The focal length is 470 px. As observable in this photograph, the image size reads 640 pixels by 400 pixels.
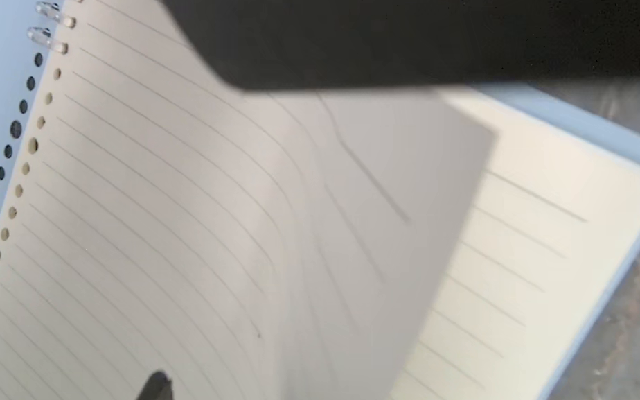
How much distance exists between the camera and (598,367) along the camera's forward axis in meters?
0.13

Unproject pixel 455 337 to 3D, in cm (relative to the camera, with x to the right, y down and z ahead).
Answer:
(3.3, 3.2, 13.7)

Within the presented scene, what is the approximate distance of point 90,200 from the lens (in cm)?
16.5

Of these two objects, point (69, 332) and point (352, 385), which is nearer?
point (352, 385)

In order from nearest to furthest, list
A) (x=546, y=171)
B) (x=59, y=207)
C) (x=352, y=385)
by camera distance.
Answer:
(x=546, y=171) → (x=352, y=385) → (x=59, y=207)

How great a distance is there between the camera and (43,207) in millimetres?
171

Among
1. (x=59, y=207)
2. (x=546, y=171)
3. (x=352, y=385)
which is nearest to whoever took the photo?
(x=546, y=171)

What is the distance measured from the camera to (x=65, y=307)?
17.4 centimetres

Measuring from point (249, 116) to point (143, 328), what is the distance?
0.264 feet

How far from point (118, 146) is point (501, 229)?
123 mm

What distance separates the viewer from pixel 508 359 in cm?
13.4

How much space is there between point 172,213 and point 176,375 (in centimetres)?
5.1

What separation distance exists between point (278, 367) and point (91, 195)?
0.287 feet

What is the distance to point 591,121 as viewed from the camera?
0.12 m

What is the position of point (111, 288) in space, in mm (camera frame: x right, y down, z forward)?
(-77, 31, 167)

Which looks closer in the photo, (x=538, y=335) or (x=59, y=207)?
(x=538, y=335)

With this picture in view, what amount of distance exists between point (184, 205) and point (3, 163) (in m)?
0.09

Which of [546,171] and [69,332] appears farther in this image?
[69,332]

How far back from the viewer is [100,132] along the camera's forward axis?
16.0cm

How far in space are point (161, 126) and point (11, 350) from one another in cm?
11.5

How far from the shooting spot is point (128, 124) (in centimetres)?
15.7

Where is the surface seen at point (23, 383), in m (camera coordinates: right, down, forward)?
(-0.121, 0.070, 0.184)

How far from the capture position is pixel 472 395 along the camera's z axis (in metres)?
0.14
